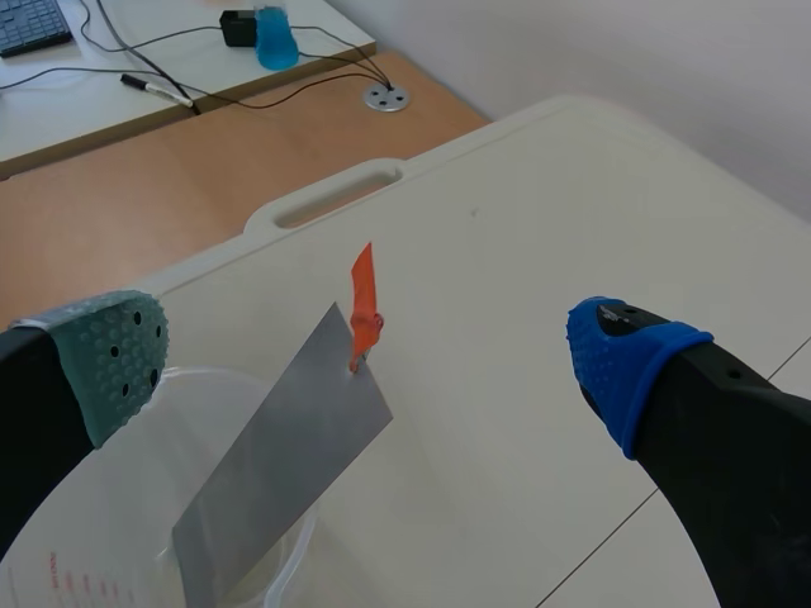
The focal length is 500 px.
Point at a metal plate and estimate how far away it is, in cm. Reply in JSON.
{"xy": [384, 100], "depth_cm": 78.2}
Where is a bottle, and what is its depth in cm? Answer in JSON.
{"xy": [276, 50], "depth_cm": 79.3}
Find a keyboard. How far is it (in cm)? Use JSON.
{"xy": [32, 24], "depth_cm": 82.4}
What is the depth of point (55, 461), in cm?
8.3
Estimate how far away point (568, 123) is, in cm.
41.2
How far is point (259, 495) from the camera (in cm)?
17.1
